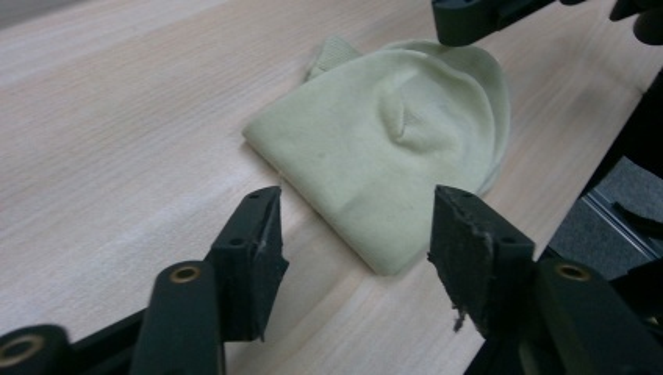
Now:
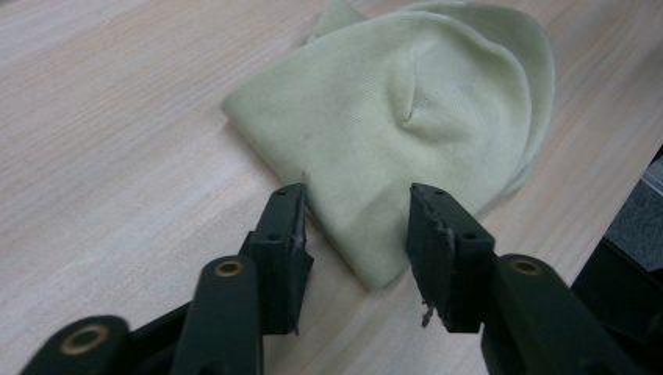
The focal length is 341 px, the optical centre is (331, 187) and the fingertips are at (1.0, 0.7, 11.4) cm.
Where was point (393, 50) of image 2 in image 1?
[380, 80]
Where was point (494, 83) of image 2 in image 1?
[463, 102]
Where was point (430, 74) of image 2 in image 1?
[414, 97]
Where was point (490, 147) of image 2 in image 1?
[468, 152]
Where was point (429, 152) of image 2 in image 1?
[420, 160]
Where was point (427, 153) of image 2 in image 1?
[419, 162]
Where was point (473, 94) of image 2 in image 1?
[448, 111]
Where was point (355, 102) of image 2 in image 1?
[356, 124]
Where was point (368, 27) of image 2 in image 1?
[360, 63]
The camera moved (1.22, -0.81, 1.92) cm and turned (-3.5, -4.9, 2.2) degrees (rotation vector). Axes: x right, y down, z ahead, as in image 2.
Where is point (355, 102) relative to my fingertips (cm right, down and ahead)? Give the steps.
Same point in image 1: (356, 124)
Lens distortion: small
With the camera's turn undone = (356, 124) rotated by (3.5, 4.9, -2.2) degrees = (383, 100)
Disparity in x = 383 - 355 = 28 px
Pixels from centre = 383 - 331 = 52 px
Depth = (focal length × move right - pixels from centre × move ahead) / disparity = (341 × 1.22 - 52 × 1.92) / 28 = (416.02 - 99.84) / 28 = 316.18 / 28 = 11.3 cm
Right of the camera = (x - centre x) × depth / focal length = (355 - 331) × 11.3 / 341 = 0.8 cm
Down from the camera = (y - centre y) × depth / focal length = (102 - 187) × 11.3 / 341 = -2.8 cm
Offset = (right, down, depth) - fingertips = (0.8, -2.8, 11.3) - (1.0, 0.7, 11.4) = (-0.2, -3.5, -0.1) cm
Between the fingers? no
